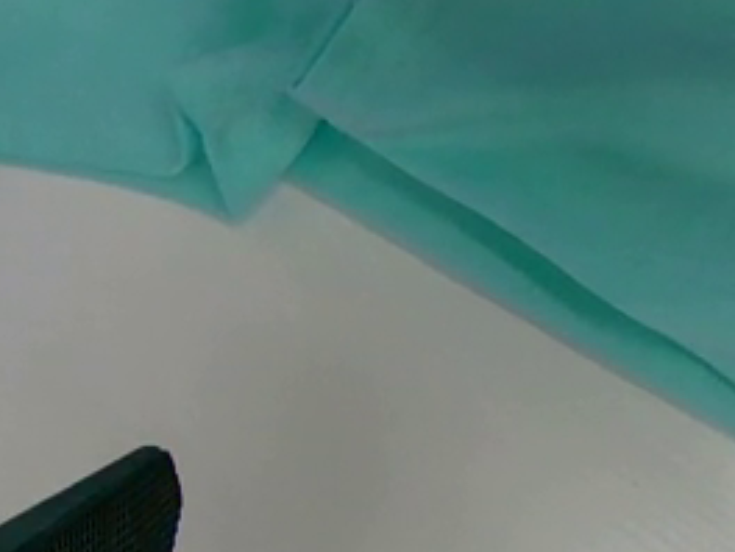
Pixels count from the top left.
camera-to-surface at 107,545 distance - 0.130 meters
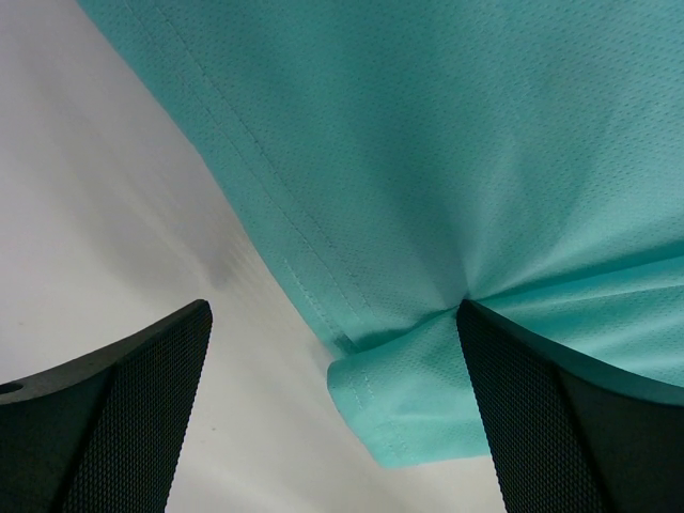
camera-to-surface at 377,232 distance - 0.130 meters
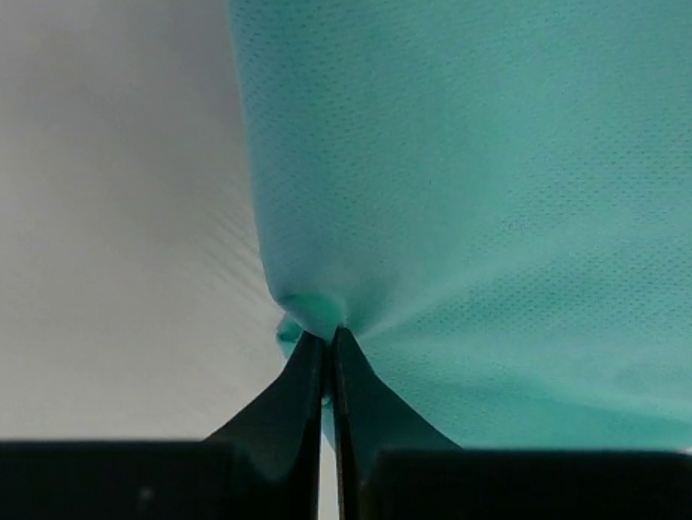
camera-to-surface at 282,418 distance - 0.090 meters
